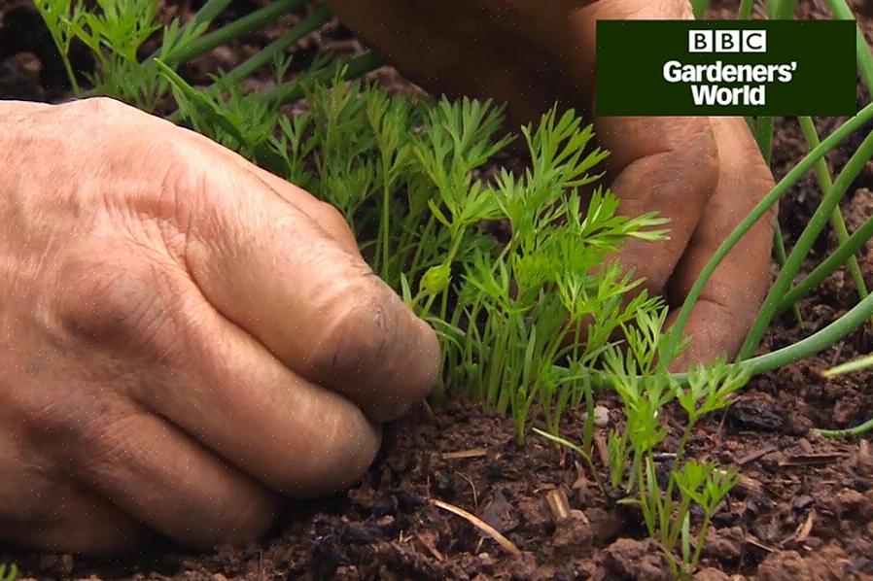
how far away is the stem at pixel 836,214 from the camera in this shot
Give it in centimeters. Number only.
42.5
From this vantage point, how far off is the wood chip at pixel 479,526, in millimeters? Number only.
341
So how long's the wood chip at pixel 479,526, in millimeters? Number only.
20
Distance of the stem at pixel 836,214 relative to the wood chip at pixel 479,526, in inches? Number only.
5.3
